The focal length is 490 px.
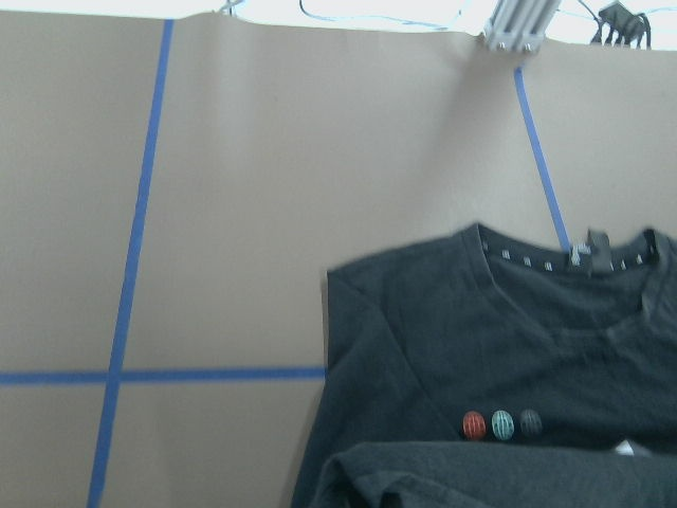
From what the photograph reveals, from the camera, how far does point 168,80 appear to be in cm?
51.9

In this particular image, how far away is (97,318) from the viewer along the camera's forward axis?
0.391m

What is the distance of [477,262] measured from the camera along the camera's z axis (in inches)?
17.46

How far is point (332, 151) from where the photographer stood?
49.7 centimetres

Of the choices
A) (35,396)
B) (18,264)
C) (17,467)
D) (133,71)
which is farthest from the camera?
(133,71)

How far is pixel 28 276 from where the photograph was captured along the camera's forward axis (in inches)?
15.83

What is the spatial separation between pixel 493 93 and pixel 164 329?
42.9 centimetres

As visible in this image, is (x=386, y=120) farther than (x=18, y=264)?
Yes

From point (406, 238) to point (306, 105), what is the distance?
0.186 meters

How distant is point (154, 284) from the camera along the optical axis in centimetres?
41.0

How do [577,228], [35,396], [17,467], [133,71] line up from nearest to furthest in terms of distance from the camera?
[17,467] < [35,396] < [577,228] < [133,71]

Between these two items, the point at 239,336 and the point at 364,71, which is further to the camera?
the point at 364,71

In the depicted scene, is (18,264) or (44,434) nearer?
(44,434)

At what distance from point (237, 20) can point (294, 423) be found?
45.7 cm

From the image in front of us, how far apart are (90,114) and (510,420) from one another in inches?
18.73

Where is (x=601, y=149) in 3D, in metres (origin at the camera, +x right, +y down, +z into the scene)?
(0.286, -0.117, 0.535)

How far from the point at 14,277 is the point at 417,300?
0.333 m

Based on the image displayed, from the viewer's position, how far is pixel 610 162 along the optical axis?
528 mm

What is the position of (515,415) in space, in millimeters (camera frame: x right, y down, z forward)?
(135, 121, 376)

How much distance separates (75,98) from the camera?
1.628 ft

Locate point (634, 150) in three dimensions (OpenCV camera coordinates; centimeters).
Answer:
(32.4, -11.7, 53.9)

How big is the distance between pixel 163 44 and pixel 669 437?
608mm

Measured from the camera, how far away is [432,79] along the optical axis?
55.9cm
